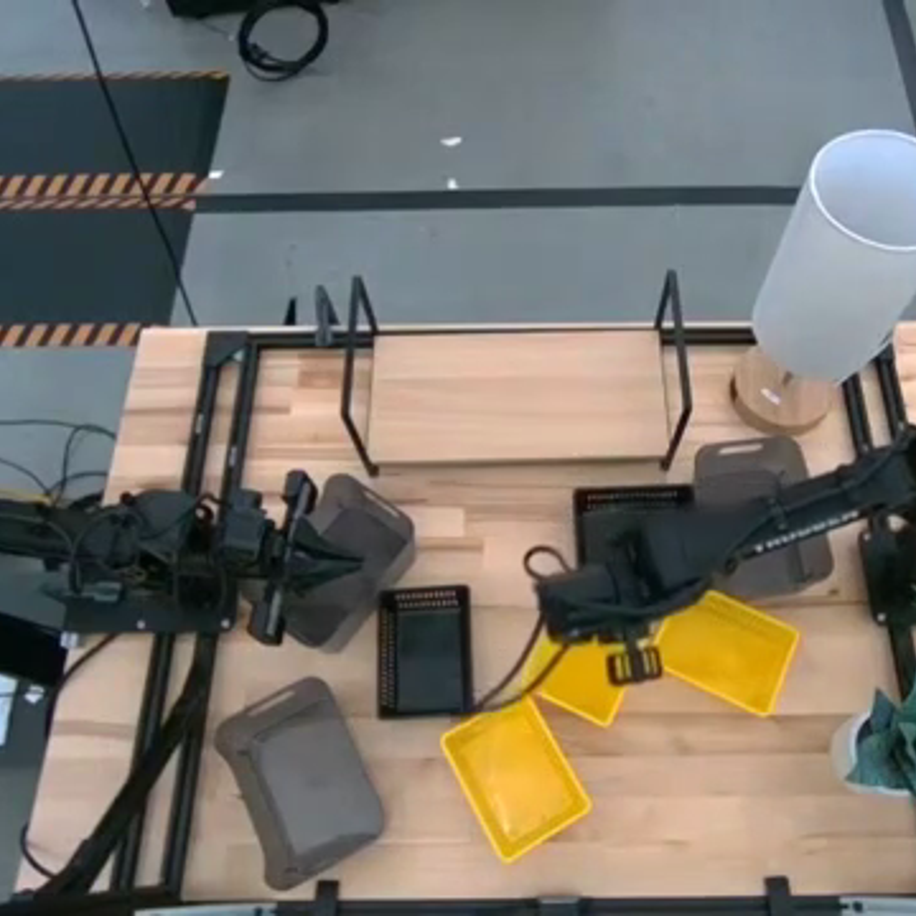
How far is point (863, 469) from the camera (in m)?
0.654
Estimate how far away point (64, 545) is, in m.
0.852
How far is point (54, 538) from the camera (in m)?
0.847
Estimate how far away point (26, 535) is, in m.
0.844
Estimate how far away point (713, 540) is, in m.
0.671
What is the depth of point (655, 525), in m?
0.685
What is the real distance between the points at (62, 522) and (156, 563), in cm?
10.7
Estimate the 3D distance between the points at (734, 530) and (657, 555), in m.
0.066
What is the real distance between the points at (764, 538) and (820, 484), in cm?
6.3
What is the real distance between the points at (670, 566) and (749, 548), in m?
0.066
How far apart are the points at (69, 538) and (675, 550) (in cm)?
63.2
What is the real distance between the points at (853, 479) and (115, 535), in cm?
72.9
